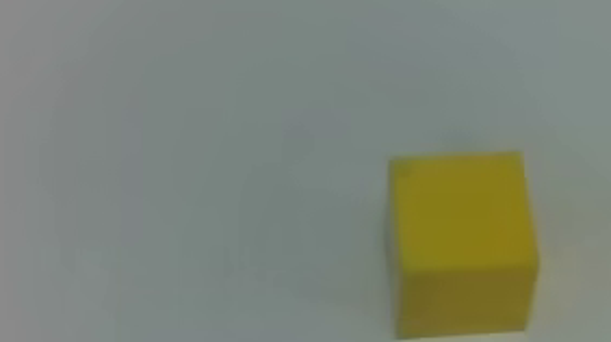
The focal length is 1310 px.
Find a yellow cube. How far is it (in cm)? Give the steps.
Pixel: (462, 245)
Endpoints: (458, 155), (469, 334)
Span in the image = √((469 − 458)² + (334 − 155)²) = 179 px
Physical span ≈ 5.2 cm
Depth = focal length × physical span / span in the image = 1310 × 5.2 / 179 = 38.1 cm
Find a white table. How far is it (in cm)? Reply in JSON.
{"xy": [53, 18], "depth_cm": 44.6}
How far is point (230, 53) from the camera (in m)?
0.44
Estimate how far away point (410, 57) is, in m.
0.45
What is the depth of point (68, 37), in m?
0.44
